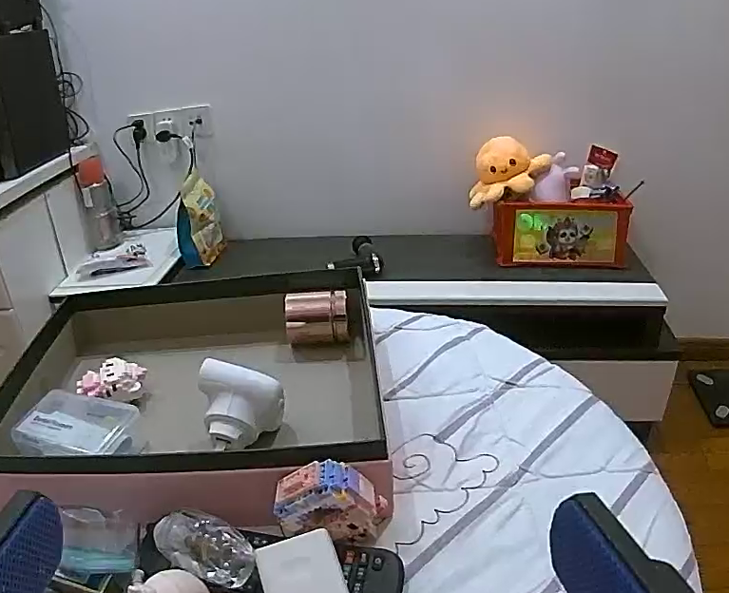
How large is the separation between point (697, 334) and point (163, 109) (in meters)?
1.68

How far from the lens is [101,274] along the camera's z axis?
1359mm

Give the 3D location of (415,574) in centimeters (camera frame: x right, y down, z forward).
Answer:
(3.0, 14.7, 28.8)

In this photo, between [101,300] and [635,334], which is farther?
[635,334]

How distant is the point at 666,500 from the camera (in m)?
0.32

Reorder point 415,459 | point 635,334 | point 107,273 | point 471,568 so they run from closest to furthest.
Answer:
1. point 471,568
2. point 415,459
3. point 635,334
4. point 107,273

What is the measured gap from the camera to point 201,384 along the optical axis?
37.0 centimetres

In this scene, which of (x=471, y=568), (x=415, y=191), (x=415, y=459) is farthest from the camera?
(x=415, y=191)

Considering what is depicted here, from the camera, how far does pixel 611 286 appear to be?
4.038 feet

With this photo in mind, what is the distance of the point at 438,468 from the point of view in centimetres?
36.1

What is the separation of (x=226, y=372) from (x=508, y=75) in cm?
123.7

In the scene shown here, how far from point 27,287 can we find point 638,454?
4.300ft

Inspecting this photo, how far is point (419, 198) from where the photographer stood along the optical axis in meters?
1.51

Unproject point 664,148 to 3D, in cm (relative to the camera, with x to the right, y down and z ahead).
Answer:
(80.4, -39.8, 138.2)

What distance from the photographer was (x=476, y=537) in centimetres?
30.8

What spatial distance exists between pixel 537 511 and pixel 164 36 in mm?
1466

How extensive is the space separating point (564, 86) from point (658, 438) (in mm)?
906

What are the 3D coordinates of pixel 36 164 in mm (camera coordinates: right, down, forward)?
(-826, -351, 1305)

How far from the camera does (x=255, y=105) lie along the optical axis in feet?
4.73

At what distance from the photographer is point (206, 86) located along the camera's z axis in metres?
1.43

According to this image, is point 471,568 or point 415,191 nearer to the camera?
point 471,568

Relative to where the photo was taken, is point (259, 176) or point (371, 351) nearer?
point (371, 351)

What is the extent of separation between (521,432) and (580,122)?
1220 millimetres
